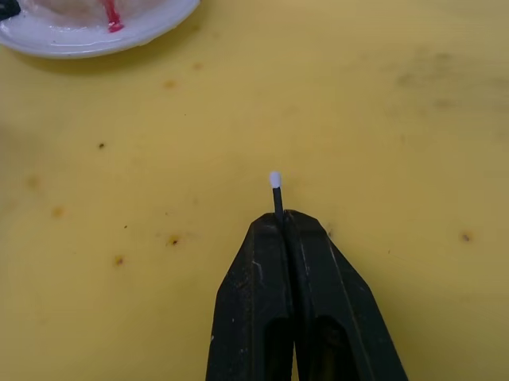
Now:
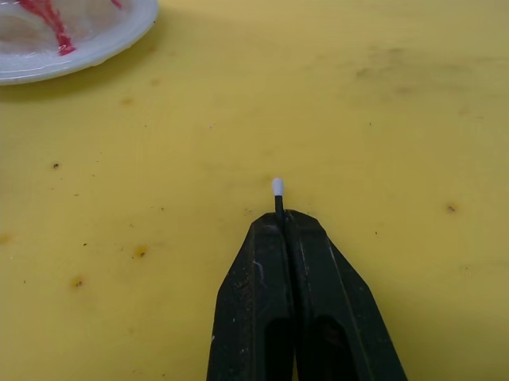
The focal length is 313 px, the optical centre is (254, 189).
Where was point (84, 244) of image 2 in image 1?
[125, 227]
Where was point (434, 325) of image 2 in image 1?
[427, 345]
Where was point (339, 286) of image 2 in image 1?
on the gripper
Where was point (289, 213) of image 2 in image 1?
on the gripper
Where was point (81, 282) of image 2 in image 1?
[121, 262]
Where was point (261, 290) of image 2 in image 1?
on the gripper
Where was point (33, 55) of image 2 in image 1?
[84, 29]
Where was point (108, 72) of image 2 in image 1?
[152, 50]
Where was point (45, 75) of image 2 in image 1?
[95, 51]
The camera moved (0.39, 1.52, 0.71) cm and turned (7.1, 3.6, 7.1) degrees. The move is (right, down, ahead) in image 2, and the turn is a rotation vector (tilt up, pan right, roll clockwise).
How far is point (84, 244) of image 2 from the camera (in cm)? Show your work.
Match in image 1: (125, 227)
Lens distortion: small
Corrected for the turn = (125, 227) rotated by (-7.1, -3.6, -7.1) degrees = (106, 287)
Disparity in y = 287 - 244 = 43 px
Pixels from centre = 287 - 189 = 98 px
Depth = (focal length × move down - pixels from centre × move ahead) / disparity = (313 × 1.52 - 98 × 0.71) / 43 = (475.76 - 69.58) / 43 = 406.18 / 43 = 9.4 cm
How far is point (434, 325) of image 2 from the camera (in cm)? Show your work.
Match in image 1: (427, 345)
Lens distortion: small
Corrected for the turn = (427, 345) rotated by (-7.1, -3.6, -7.1) degrees = (433, 367)
Disparity in y = 367 - 325 = 42 px
Pixels from centre = 367 - 189 = 178 px
Depth = (focal length × move down - pixels from centre × move ahead) / disparity = (313 × 1.52 - 178 × 0.71) / 42 = (475.76 - 126.38) / 42 = 349.38 / 42 = 8.3 cm
